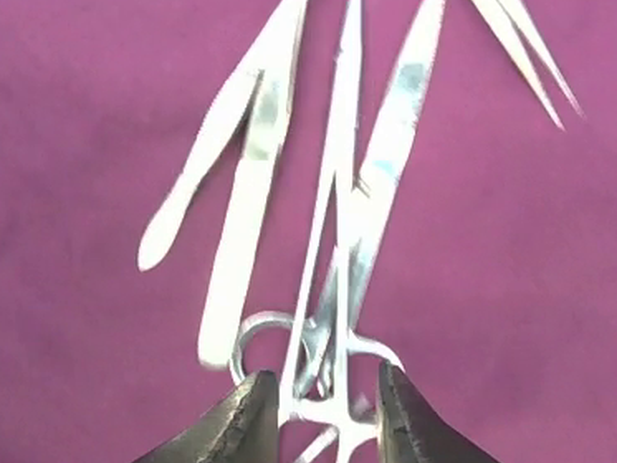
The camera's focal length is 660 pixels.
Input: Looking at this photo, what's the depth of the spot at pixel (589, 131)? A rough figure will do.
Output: 190 mm
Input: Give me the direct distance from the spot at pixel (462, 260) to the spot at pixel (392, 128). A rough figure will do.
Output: 44 mm
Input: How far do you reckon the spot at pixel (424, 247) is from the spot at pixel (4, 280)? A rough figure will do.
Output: 127 mm
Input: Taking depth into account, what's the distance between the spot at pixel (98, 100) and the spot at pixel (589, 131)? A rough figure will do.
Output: 143 mm
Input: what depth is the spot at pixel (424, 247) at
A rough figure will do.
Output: 195 mm
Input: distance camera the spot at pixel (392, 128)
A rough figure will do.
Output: 192 mm
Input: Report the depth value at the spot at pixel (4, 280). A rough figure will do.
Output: 202 mm
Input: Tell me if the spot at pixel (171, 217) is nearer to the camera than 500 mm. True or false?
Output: True
